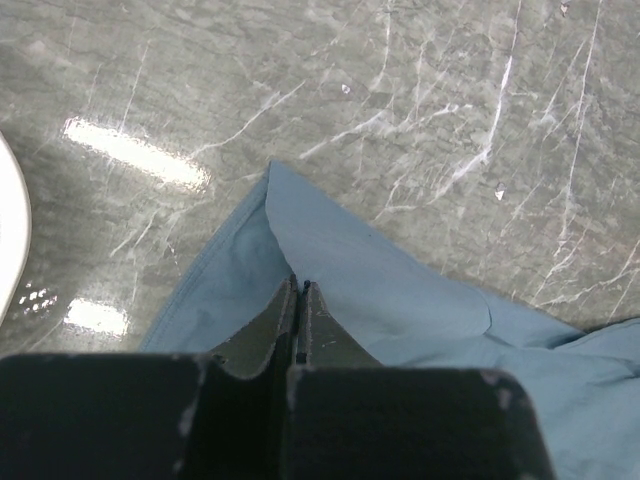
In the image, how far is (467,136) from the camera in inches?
13.70

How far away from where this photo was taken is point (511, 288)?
37.8cm

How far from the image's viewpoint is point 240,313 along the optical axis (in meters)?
0.287

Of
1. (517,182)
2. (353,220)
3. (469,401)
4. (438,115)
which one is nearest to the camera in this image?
(469,401)

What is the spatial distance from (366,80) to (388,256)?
0.142 meters

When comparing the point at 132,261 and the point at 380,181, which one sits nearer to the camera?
the point at 132,261

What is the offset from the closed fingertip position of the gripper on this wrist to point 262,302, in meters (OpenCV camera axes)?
(-0.036, 0.027, 0.144)

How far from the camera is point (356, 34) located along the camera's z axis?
0.306m

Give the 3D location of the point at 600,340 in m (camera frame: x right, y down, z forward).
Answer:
(0.295, 0.103, 0.405)

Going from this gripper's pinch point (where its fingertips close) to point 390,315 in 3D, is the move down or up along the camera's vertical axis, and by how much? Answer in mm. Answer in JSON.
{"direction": "down", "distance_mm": 40}

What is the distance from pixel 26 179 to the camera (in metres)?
0.240

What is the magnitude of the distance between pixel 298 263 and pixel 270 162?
78 millimetres

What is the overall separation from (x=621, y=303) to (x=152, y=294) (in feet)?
1.594

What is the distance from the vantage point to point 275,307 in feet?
0.371

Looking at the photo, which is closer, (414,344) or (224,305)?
(224,305)

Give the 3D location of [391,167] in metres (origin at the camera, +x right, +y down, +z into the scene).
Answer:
(0.060, -0.062, 0.325)

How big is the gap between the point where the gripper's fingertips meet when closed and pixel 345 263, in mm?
156

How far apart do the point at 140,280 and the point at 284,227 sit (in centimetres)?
10.6

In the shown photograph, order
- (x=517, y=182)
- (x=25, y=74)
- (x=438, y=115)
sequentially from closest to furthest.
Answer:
(x=25, y=74) → (x=438, y=115) → (x=517, y=182)

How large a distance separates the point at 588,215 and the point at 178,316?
413 millimetres

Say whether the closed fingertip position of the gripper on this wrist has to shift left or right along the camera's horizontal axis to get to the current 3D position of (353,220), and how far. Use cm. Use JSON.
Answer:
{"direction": "right", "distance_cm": 3.4}

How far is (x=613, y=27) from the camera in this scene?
39.9cm

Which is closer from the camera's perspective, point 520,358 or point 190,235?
point 190,235

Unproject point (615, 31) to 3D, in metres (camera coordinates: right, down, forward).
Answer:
(0.307, -0.218, 0.401)

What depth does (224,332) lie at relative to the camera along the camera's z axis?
283mm

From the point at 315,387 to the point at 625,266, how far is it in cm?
52.8

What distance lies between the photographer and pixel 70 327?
0.832 ft
